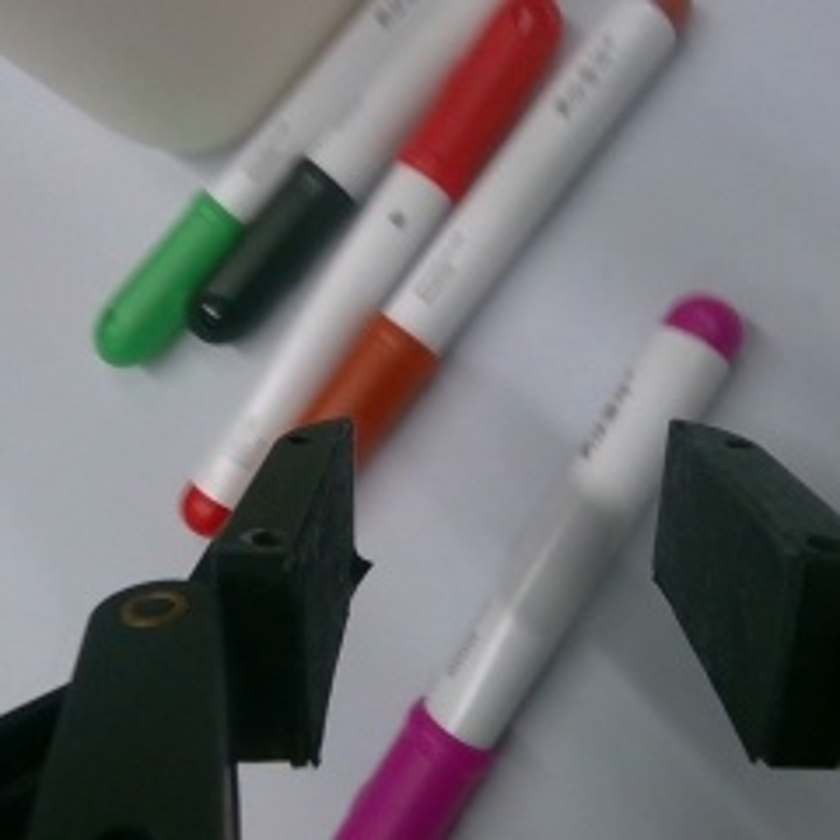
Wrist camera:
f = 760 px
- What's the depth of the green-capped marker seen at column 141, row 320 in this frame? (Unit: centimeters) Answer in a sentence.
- The green-capped marker seen at column 141, row 320 sits 18 cm from the camera.
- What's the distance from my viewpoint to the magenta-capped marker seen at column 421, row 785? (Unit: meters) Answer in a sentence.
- The distance from the camera to the magenta-capped marker seen at column 421, row 785 is 0.14 m.
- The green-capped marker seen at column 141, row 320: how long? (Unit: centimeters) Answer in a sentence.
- Based on the photo, the length of the green-capped marker seen at column 141, row 320 is estimated at 5 cm.
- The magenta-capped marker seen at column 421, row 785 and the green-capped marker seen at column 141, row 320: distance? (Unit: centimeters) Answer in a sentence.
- The distance of the magenta-capped marker seen at column 421, row 785 from the green-capped marker seen at column 141, row 320 is about 12 cm.
